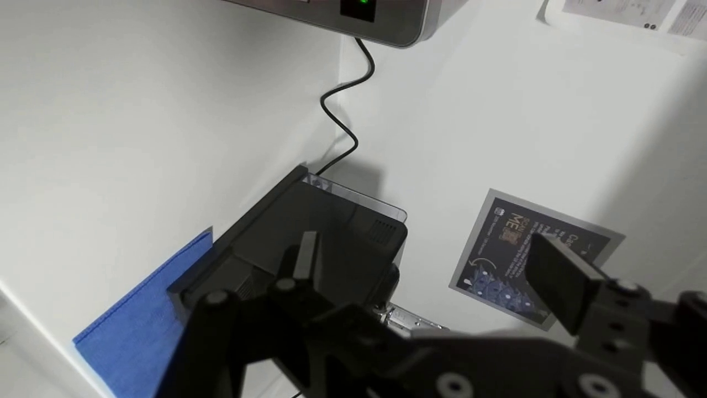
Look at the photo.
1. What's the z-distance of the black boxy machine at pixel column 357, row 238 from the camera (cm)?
67.3 cm
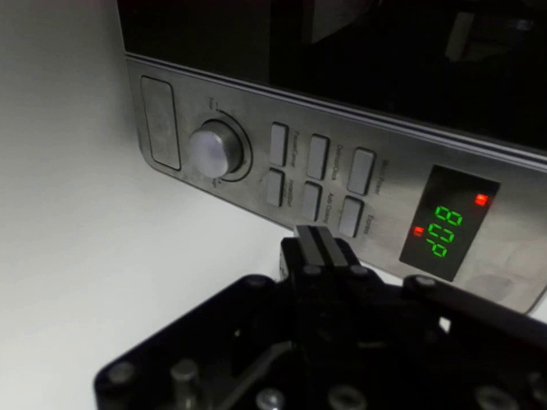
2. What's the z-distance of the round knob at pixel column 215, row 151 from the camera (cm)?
22.3 cm
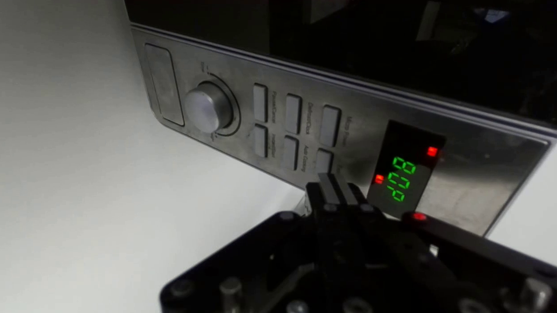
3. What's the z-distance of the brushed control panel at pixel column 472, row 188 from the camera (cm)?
13.9 cm
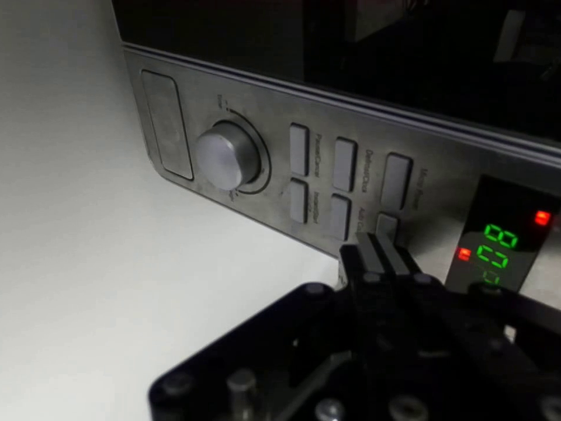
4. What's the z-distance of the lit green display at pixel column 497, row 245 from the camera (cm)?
14.3 cm
